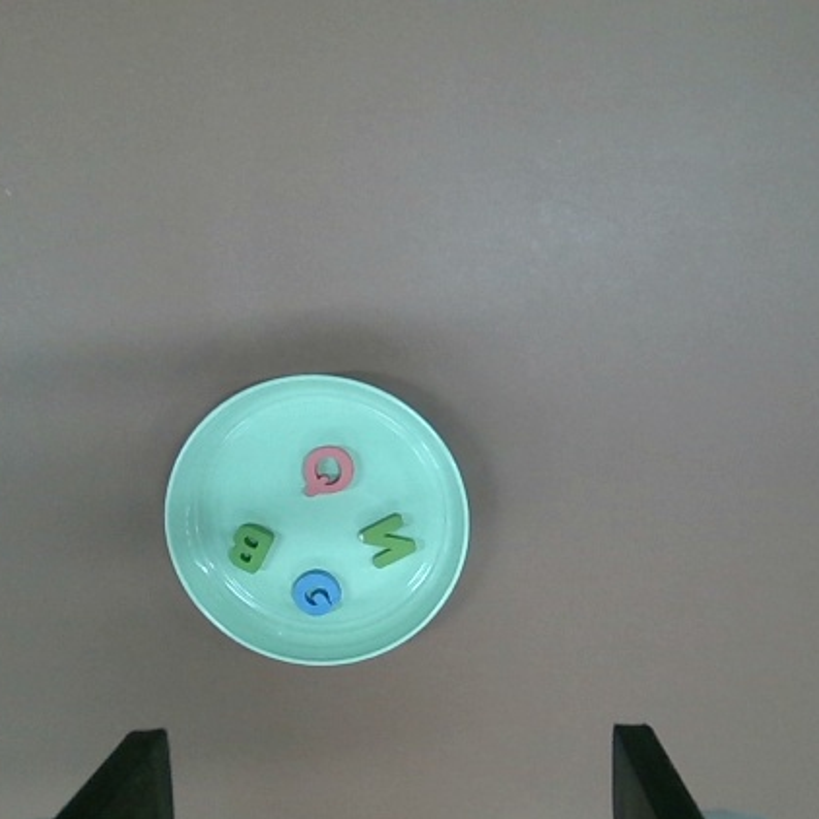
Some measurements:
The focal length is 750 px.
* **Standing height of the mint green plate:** 2 centimeters
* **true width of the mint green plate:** 20 centimeters
